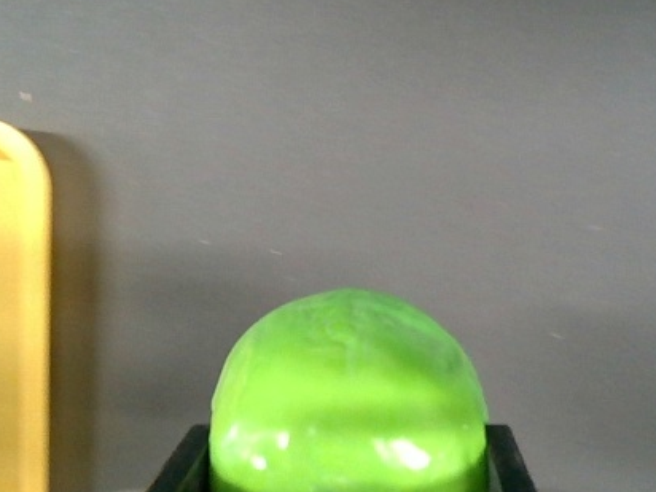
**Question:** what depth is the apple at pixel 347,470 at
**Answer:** about 13.5 cm

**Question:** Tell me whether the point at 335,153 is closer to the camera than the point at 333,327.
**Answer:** no

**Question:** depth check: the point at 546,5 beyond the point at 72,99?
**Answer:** no

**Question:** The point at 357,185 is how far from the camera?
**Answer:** about 34.6 cm

